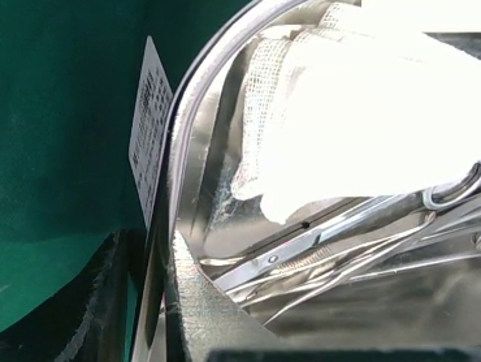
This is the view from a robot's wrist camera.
1. Looking from the white label near [152, 103] in the image, is the scissors near [473, 210] up or down?
down
2. Must the scissors near [473, 210] travel right to line up horizontally with the gripper, which stays where it is? True or false?
false
3. I need the white label near [152, 103] at the scissors near [473, 210]. Do I move it left or right in the picture?
right
4. Would getting the scissors near [473, 210] to the white label near [152, 103] involve moving it closer to the camera or farther from the camera?
closer
